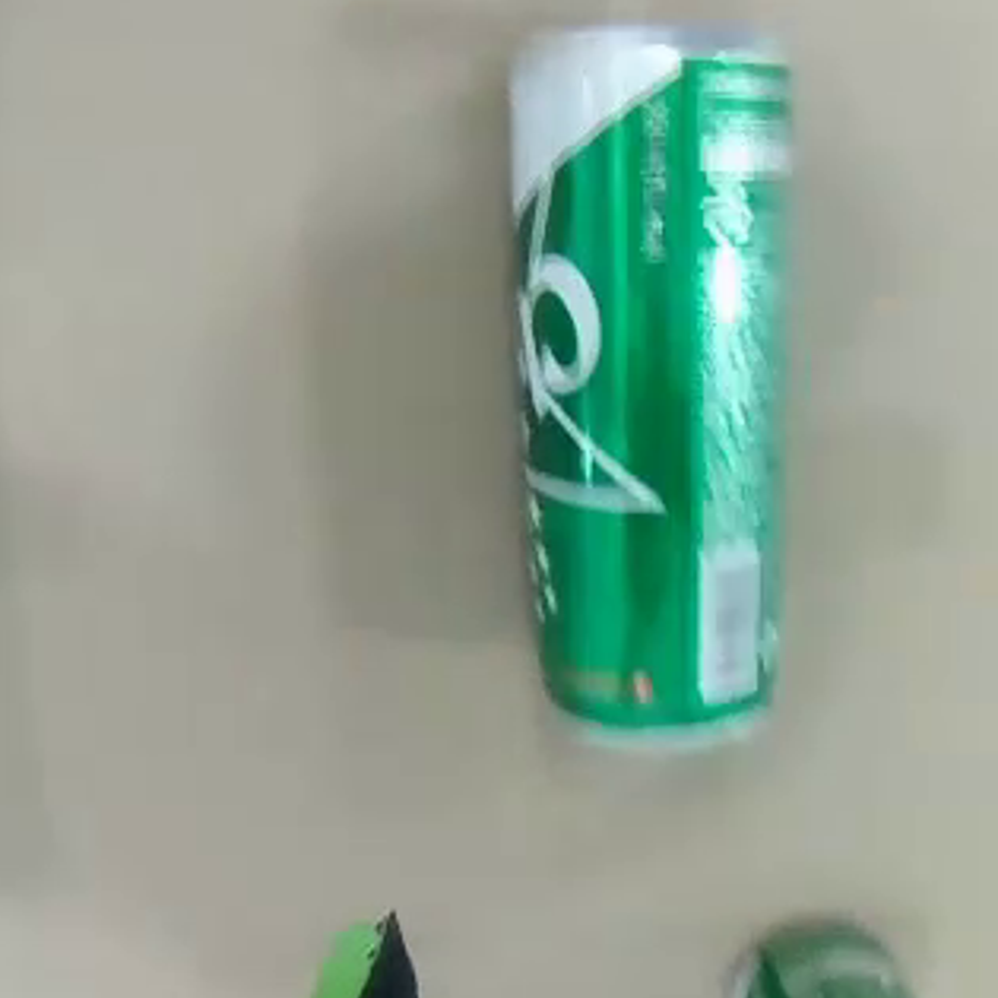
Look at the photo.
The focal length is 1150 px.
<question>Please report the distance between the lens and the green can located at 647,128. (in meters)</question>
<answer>0.183 metres</answer>
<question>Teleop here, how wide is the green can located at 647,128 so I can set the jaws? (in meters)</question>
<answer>0.048 metres</answer>
